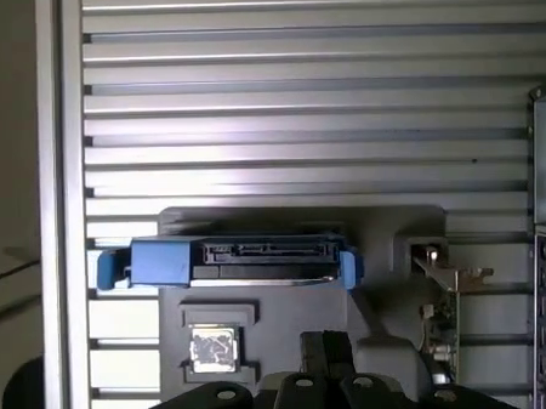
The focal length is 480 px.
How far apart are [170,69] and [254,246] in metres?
0.209

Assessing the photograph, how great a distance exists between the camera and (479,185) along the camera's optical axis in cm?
36.0

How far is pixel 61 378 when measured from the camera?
0.379 meters

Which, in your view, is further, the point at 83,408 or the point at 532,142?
the point at 83,408

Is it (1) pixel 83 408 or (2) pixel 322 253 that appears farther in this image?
(1) pixel 83 408

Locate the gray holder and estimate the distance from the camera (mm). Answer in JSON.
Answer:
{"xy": [297, 225], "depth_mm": 367}

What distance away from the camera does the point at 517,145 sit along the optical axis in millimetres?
357

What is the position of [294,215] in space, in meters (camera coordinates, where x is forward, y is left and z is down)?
(0.367, -0.016, 0.008)

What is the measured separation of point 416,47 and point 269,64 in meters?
0.112

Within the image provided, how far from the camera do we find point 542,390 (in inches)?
13.27

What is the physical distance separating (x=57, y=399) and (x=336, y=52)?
34.7cm

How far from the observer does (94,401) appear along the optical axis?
38.1 cm

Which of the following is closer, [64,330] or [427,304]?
[427,304]

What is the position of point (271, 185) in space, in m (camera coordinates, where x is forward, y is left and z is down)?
(0.369, 0.001, -0.015)

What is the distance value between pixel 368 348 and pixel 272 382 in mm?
108

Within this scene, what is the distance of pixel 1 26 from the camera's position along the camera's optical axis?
1.203 m

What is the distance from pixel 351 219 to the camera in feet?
1.184

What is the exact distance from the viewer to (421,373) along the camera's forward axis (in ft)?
0.735
